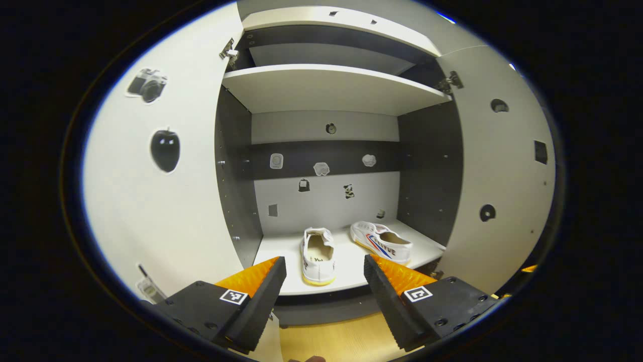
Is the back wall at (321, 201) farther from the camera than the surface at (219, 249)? Yes.
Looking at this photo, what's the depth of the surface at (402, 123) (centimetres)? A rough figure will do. 47
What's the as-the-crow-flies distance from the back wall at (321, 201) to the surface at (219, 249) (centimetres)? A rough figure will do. 35
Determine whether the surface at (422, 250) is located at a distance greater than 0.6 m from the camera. No.
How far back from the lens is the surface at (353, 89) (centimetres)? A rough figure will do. 30
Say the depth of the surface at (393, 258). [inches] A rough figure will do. 11
